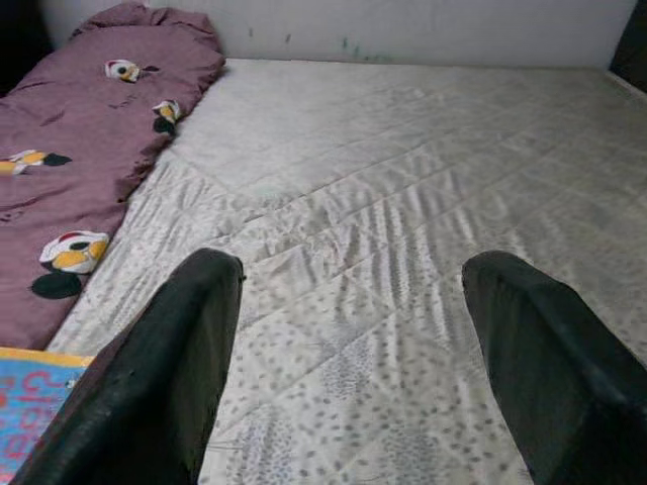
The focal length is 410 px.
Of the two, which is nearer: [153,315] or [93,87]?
[153,315]

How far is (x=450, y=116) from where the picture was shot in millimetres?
1027

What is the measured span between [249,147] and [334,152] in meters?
0.18

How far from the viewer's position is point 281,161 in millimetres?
841

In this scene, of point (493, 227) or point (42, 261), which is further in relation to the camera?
point (493, 227)

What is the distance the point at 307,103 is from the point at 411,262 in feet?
2.08

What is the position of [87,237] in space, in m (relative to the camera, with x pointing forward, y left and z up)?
(0.622, 0.358, 0.001)

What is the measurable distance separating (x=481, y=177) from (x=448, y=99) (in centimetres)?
40.7

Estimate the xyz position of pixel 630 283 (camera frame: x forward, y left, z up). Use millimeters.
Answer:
(587, -438, -64)

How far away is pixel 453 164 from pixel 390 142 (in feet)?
0.49

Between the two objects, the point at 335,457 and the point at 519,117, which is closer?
the point at 335,457

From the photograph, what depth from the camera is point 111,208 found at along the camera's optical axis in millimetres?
677

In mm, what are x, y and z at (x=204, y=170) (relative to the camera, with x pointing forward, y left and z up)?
(810, 234, 134)

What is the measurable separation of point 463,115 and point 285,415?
0.88 metres

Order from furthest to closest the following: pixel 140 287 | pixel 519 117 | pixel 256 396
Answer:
pixel 519 117
pixel 140 287
pixel 256 396

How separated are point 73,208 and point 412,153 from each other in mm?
646

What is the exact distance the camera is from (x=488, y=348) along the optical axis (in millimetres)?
93

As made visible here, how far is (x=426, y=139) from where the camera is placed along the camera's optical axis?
924 mm

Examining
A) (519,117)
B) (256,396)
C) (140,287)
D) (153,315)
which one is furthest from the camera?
(519,117)

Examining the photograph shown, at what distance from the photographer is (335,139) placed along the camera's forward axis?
91.6cm

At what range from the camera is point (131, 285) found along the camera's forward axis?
1.873ft

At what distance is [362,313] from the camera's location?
53.3cm

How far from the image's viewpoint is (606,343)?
6.3cm
